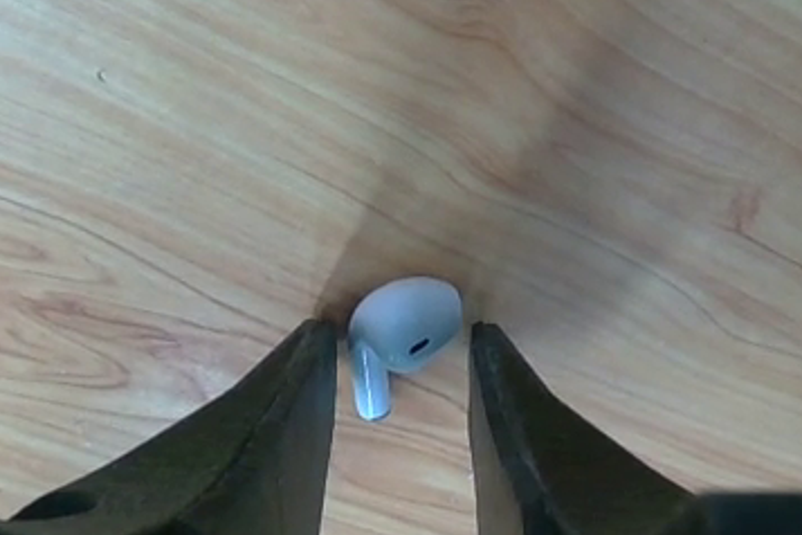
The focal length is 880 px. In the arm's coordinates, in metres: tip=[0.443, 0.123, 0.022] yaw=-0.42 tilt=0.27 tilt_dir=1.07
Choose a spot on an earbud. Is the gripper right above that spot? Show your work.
Earbud: at (407, 320)
Spot straight below the gripper: (400, 345)
Offset right in the image ≈ 0.001 m
Offset up in the image ≈ 0.007 m
Image right, in the arm's axes = (cos(yaw), sin(yaw)) = (cos(-0.42), sin(-0.42)) = (0.913, -0.408)
Image up, in the arm's axes = (-sin(yaw), cos(yaw)) = (0.408, 0.913)
Move = offset right × image right + offset up × image up = 0.001 × (0.913, -0.408) + 0.007 × (0.408, 0.913) = (0.004, 0.006) m
Target = tip + move = (0.443, 0.123) + (0.004, 0.006) = (0.447, 0.129) m
Distance to move = √(0.004² + 0.006²) = 0.007 m
Lined up (within 0.02 m)? 0.007 < 0.02, so yes
